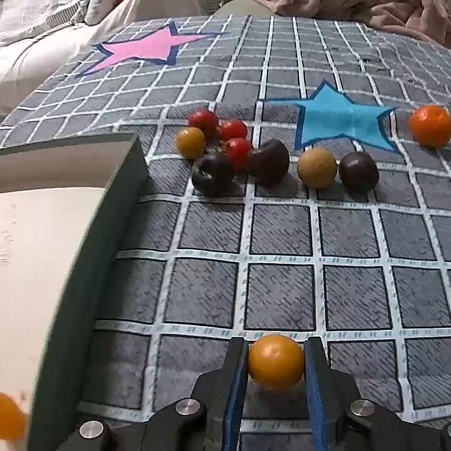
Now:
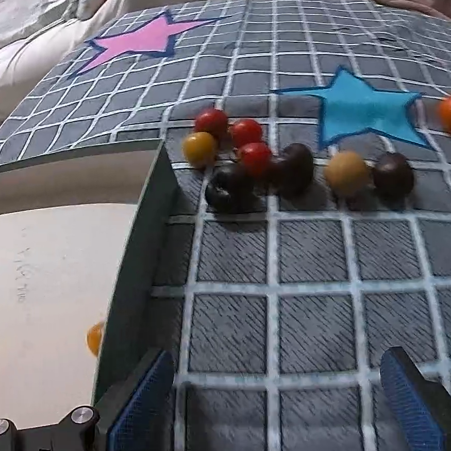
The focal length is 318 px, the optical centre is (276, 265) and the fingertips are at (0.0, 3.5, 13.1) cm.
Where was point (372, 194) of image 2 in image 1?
[339, 187]
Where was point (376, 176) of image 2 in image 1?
[342, 171]
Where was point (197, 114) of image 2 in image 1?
[191, 114]
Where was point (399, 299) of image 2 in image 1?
[357, 273]
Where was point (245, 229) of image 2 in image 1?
[224, 209]
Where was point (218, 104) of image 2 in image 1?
[211, 107]
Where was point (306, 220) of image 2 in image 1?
[278, 205]
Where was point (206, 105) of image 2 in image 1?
[200, 108]
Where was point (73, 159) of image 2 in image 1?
[65, 146]
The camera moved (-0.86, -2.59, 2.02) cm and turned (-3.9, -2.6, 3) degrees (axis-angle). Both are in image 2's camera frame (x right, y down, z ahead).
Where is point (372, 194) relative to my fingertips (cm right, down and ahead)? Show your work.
In image 1: (339, 187)
Lens distortion: small
With the camera's turn undone = (339, 187) rotated by (3.9, 2.6, -3) degrees = (351, 159)
Parallax in y = 159 − 194 = -35 px
Pixels from centre = 159 − 265 = -106 px
Depth = (focal length × move down − pixels from centre × move ahead) ÷ parallax = (318 × (-2.59) − (-106) × 2.02) ÷ (-35) = (-823.62 − (-214.12)) ÷ (-35) = -609.5 ÷ (-35) = 17.4 cm
Right of the camera ≈ 5.5 cm
Down from the camera ≈ -4.1 cm
Offset = (right, down, depth) − fingertips = (5.5, -4.1, 17.4) − (0.0, 3.5, 13.1) = (5.5, -7.6, 4.3) cm
Between the fingers? no
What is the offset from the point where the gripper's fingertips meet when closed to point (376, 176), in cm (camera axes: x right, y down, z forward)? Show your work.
In image 1: (342, 171)
Lens distortion: small
With the camera's turn undone = (342, 171) rotated by (3.9, 2.6, -3) degrees = (353, 142)
Parallax in y = 142 − 176 = -34 px
Pixels from centre = 142 − 265 = -123 px
Depth = (focal length × move down − pixels from centre × move ahead) ÷ parallax = (318 × (-2.59) − (-123) × 2.02) ÷ (-34) = (-823.62 − (-248.46)) ÷ (-34) = -575.16 ÷ (-34) = 16.9 cm
Right of the camera ≈ 5.6 cm
Down from the camera ≈ -5.0 cm
Offset = (right, down, depth) − fingertips = (5.6, -5.0, 16.9) − (0.0, 3.5, 13.1) = (5.6, -8.5, 3.8) cm
Between the fingers? no
